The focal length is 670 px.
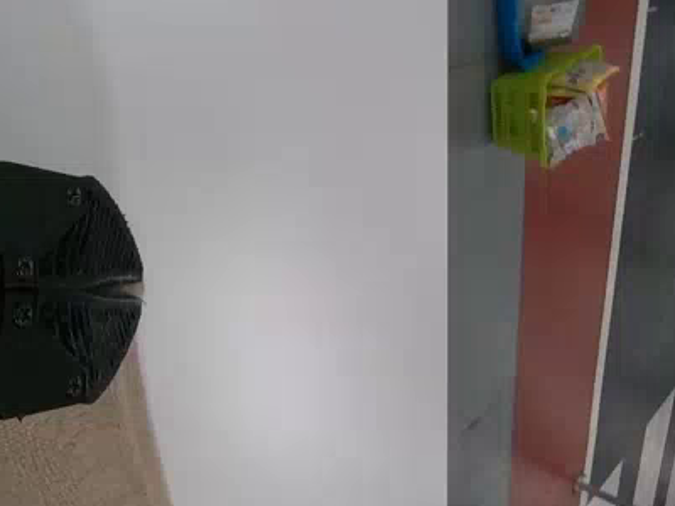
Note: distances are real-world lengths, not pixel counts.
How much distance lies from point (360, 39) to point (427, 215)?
0.12 meters

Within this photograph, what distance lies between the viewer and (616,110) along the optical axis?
2636mm

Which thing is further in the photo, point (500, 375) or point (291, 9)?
point (500, 375)

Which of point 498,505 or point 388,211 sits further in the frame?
point 498,505

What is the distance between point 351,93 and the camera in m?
0.33

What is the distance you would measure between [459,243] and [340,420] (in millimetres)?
1647

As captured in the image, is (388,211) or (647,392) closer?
(388,211)

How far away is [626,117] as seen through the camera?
8.924 ft

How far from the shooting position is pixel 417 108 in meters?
0.36

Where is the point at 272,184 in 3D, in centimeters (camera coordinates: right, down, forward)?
(-2.9, -3.1, 30.5)

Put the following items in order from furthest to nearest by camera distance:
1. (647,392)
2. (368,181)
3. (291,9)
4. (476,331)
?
(647,392) > (476,331) > (368,181) > (291,9)

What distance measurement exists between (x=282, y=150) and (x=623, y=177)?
9.390 feet

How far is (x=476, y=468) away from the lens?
244.2 cm

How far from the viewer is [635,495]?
178.54 inches

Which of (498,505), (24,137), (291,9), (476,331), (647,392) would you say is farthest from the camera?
(647,392)

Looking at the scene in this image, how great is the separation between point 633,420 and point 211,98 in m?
4.29

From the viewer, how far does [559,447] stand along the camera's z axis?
10.125 ft

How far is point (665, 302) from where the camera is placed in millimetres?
3871

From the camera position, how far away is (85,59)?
23.3 cm

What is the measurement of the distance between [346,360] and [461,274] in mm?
1703

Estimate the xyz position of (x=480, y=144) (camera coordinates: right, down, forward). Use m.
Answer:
(0.415, -0.315, 1.932)

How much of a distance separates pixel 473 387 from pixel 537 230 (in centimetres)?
60.6

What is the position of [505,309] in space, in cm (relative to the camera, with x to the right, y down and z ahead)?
(59.2, 20.0, 230.9)
